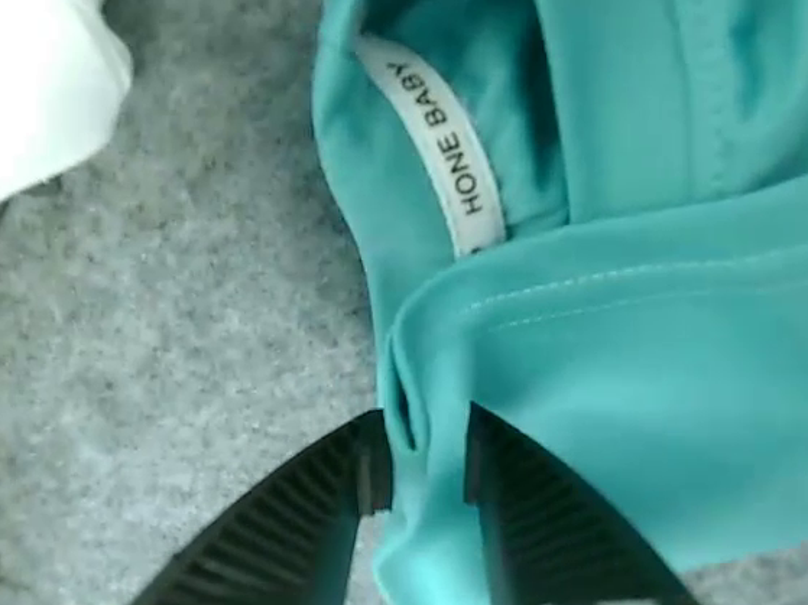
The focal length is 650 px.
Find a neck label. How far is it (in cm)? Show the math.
Position in the image: (454, 152)
Opposite edges: (390, 41), (491, 244)
Size in the image = √((491 - 390)² + (244 - 41)²) = 227 px
Actual size ≈ 4.0 cm
Depth = focal length · actual size / size in the image = 650 · 4.0 / 227 = 11.5 cm
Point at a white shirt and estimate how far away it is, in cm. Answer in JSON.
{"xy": [28, 74], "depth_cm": 9.3}
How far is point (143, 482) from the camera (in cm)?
16.0
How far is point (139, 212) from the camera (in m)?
0.134
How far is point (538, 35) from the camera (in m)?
0.115
